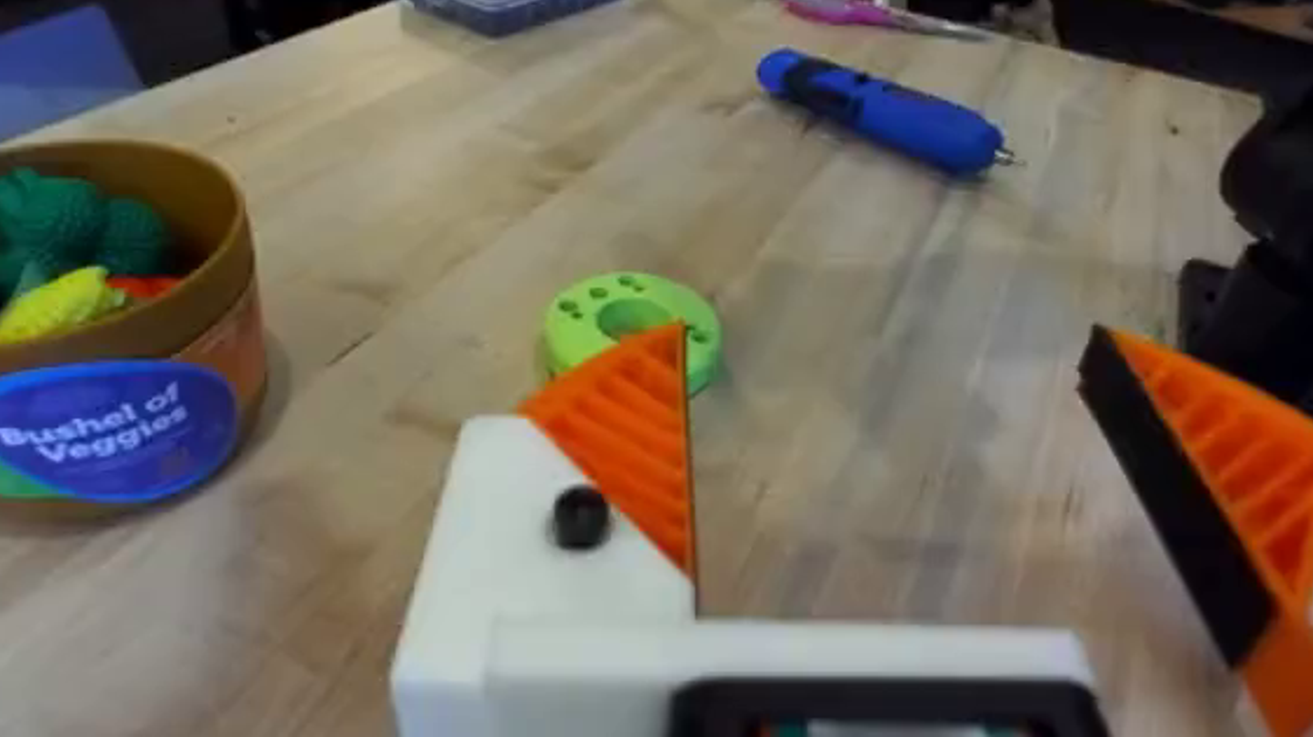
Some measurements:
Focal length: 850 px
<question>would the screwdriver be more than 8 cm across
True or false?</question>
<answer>False.</answer>
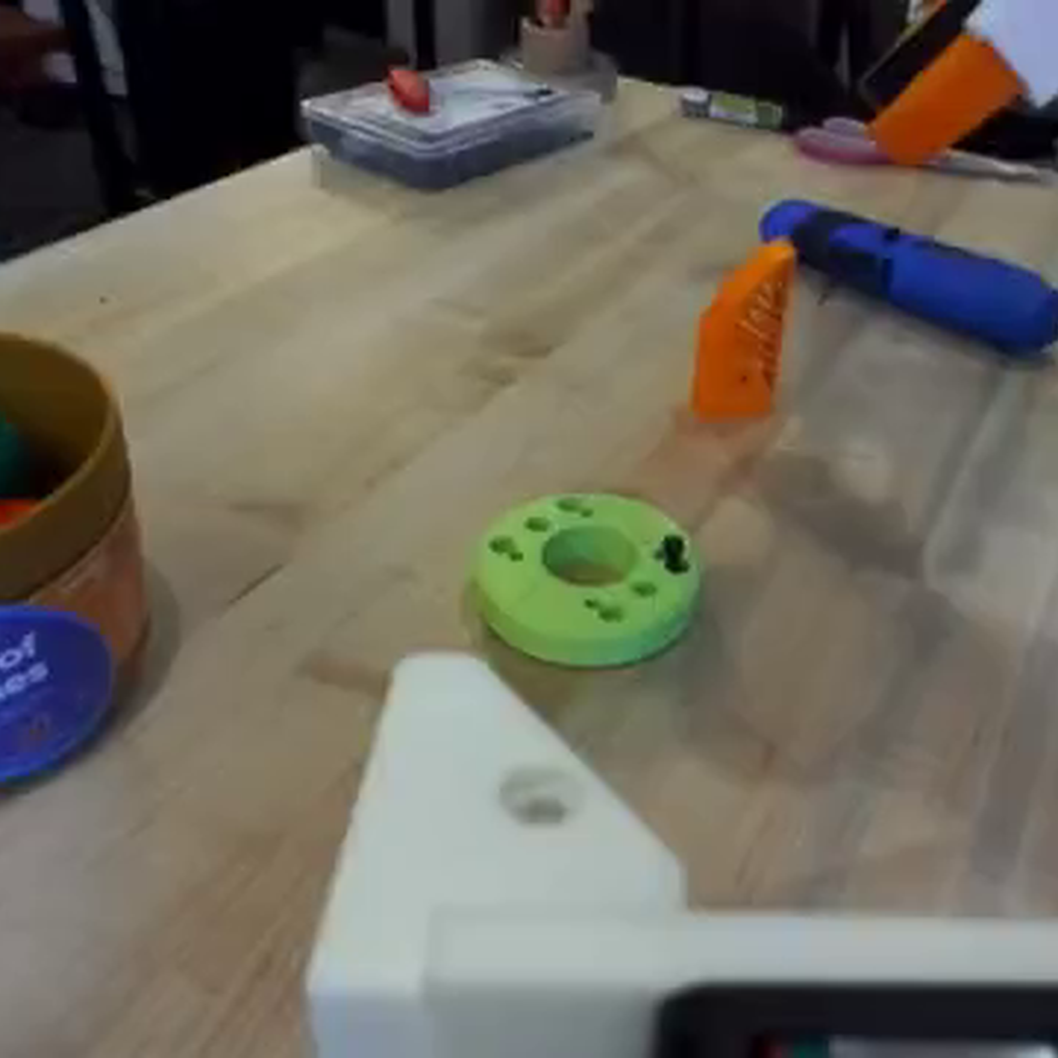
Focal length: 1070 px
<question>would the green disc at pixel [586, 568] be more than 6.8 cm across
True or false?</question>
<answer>True.</answer>
